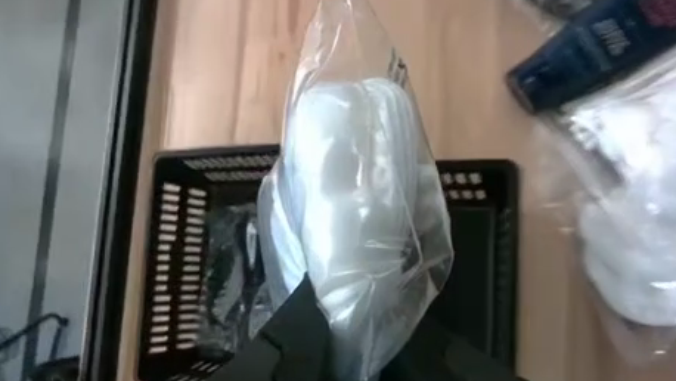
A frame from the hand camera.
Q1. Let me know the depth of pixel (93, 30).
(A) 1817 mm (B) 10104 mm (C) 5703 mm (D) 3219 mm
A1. A

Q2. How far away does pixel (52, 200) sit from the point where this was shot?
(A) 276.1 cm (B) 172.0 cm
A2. B

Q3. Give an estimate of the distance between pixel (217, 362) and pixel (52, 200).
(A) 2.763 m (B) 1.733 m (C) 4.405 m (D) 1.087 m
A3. B

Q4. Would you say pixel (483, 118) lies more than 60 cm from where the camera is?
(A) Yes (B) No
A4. B

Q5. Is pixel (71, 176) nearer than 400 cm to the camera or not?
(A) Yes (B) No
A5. A

